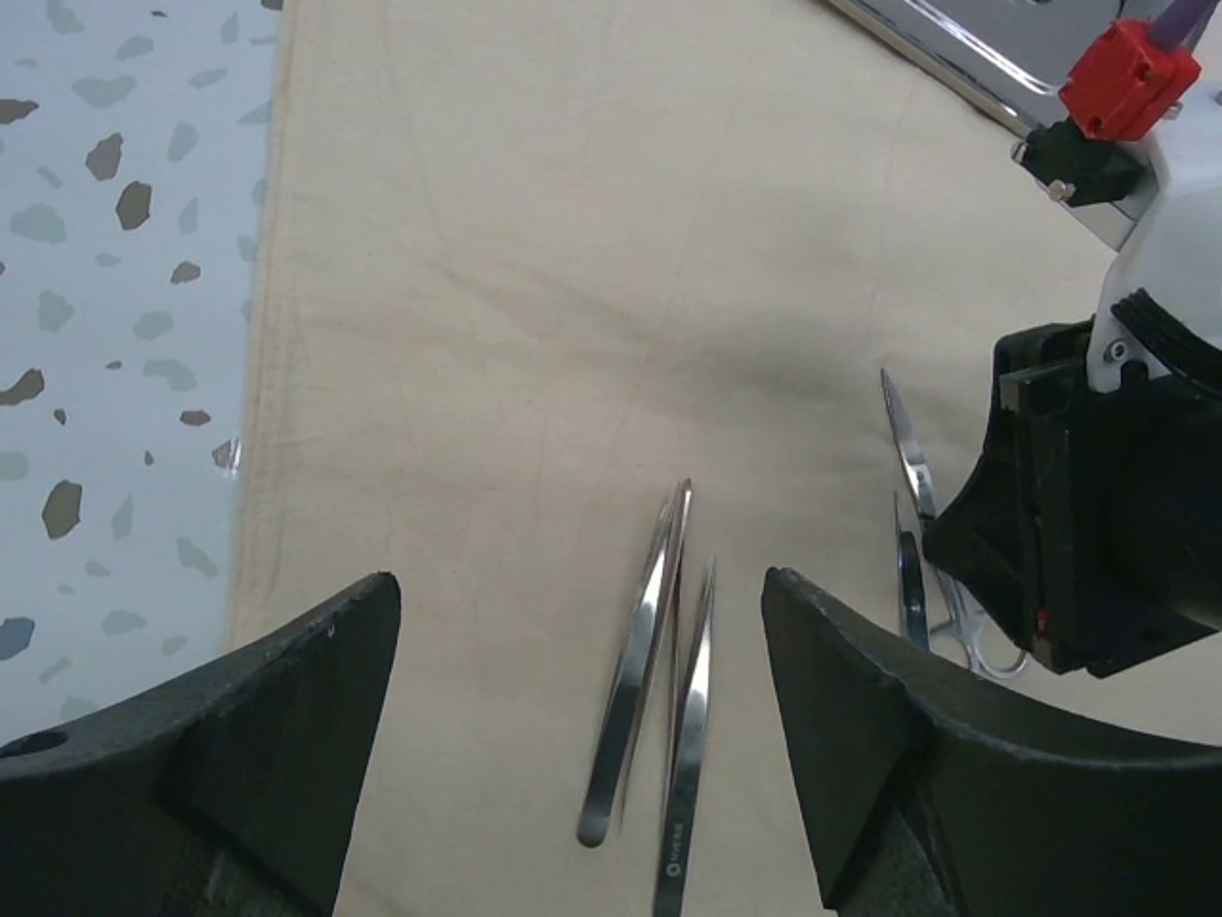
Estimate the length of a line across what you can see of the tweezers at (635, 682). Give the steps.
Physical size ~ 13.6 cm
Endpoints: (589, 847), (690, 486)
Size in the image = sqrt((690 - 589)**2 + (847 - 486)**2) = 375 px
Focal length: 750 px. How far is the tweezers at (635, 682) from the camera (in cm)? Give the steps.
Depth = focal length * physical size / size in the image = 750 * 13.6 / 375 = 27.2 cm
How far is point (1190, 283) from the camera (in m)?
0.16
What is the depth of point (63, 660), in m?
0.25
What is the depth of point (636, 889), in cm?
26.3
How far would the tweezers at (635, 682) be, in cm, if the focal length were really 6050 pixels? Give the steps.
Depth = focal length * physical size / size in the image = 6050 * 13.6 / 375 = 219.4 cm
